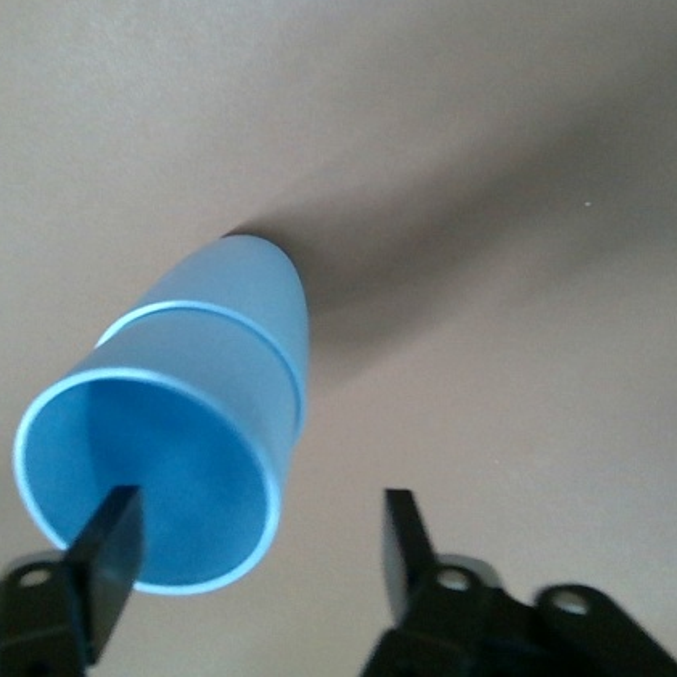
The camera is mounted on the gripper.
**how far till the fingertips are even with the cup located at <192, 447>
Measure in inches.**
2.3 inches

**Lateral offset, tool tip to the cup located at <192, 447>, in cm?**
left 3.0 centimeters

